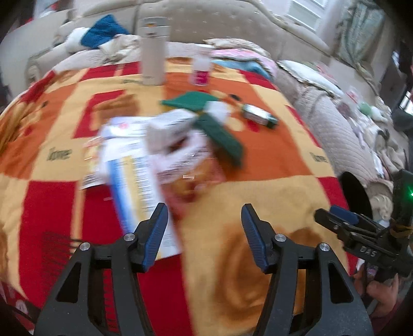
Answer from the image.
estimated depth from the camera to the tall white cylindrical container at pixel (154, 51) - 10.3 inches
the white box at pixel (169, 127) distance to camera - 6.7 inches
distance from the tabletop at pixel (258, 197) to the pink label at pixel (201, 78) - 11.9 inches
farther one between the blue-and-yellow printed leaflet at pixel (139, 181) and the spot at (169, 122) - the spot at (169, 122)
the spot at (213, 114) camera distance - 9.1 inches
